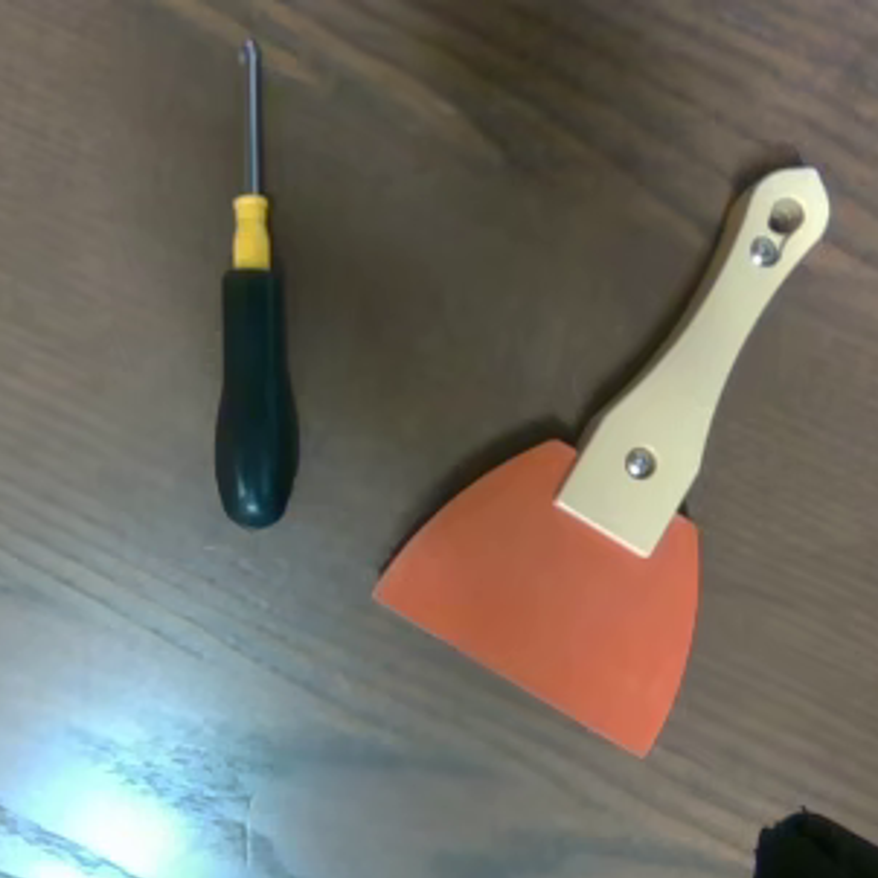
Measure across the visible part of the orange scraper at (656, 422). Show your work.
Actual size ≈ 17.9 cm
Edge pixels: (506, 678), (806, 170)
Apparent size = √((806 - 506)² + (678 - 170)²) = 590 px
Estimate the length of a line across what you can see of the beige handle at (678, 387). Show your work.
Actual size ≈ 12.5 cm
Edge pixels: (601, 527), (800, 168)
Apparent size = √((800 - 601)² + (527 - 168)²) = 410 px
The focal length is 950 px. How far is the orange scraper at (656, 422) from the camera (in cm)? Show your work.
Distance from the camera = focal length · actual size / apparent size = 950 · 17.9 / 590 = 28.8 cm
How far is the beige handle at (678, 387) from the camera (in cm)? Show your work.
Distance from the camera = focal length · actual size / apparent size = 950 · 12.5 / 410 = 29.0 cm
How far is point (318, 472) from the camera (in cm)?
29.7
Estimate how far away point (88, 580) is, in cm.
29.5
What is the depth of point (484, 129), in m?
0.30
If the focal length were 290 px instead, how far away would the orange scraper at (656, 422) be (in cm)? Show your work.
Distance from the camera = focal length · actual size / apparent size = 290 · 17.9 / 590 = 8.8 cm
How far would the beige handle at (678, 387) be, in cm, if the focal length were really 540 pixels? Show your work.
Distance from the camera = focal length · actual size / apparent size = 540 · 12.5 / 410 = 16.5 cm
